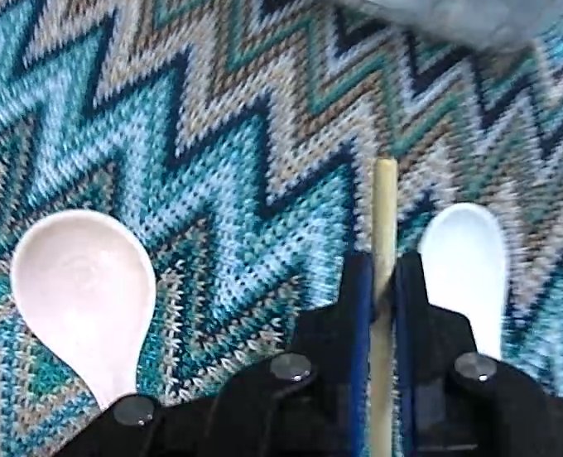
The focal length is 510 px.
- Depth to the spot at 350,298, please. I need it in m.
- 0.107 metres.
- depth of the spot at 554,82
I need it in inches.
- 10.1 inches.
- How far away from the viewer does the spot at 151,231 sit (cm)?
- 18.7 centimetres.
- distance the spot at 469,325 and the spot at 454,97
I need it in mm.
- 172 millimetres.
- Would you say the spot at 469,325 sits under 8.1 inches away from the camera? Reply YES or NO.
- YES.
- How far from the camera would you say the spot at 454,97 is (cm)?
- 23.6 centimetres.
